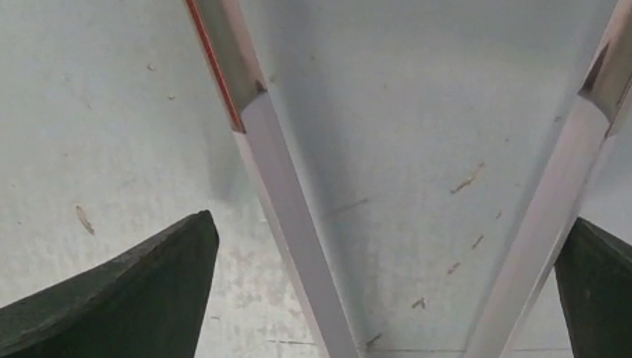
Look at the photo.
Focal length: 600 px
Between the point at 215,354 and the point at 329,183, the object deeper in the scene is the point at 215,354.
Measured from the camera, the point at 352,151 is 15 cm away.
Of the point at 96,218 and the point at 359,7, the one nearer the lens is the point at 359,7.
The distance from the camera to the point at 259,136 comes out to 15 cm.
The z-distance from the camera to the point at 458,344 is 18 cm.
